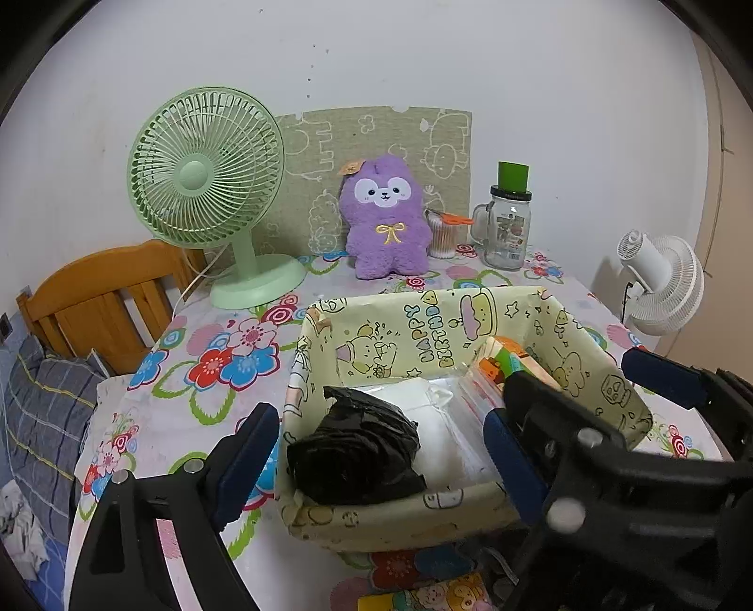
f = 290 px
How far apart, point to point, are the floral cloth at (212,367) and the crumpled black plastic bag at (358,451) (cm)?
About 27.8 centimeters apart.

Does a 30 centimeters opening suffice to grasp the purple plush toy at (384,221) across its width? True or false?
true

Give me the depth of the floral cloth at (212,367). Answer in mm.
Roughly 300 millimeters.

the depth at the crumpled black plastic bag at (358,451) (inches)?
Around 3.8 inches.

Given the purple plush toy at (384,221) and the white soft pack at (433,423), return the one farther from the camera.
The more distant is the purple plush toy.

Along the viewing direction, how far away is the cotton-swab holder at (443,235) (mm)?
About 483 millimeters from the camera.

